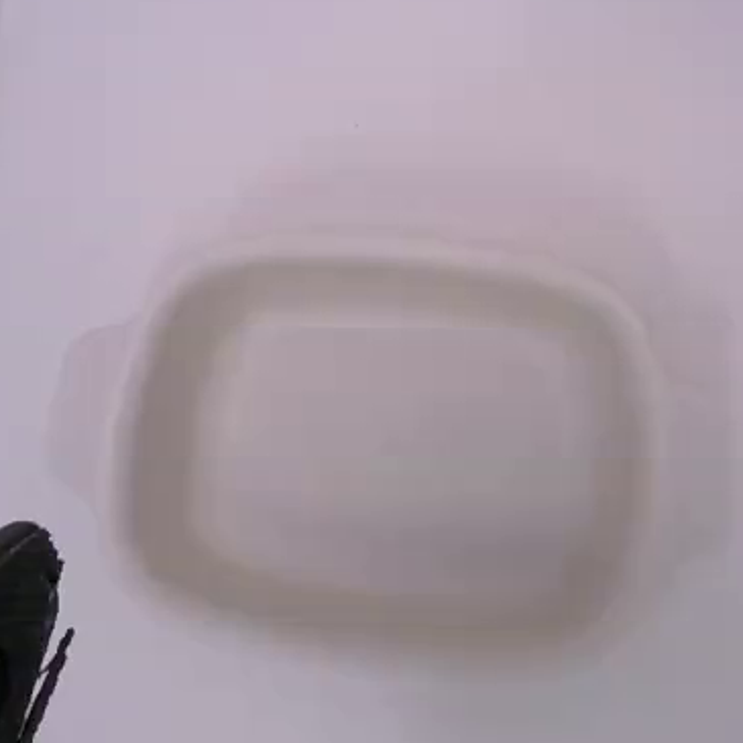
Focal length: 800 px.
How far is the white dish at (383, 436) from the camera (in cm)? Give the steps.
Physical size ≈ 18.5 cm
Edges: (127, 410), (641, 468)
Size in the image = √((641 − 127)² + (468 − 410)²) = 517 px
Depth = focal length × physical size ÷ size in the image = 800 × 18.5 ÷ 517 = 28.6 cm
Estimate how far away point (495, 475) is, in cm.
30.8
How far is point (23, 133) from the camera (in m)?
0.361
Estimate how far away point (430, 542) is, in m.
0.302
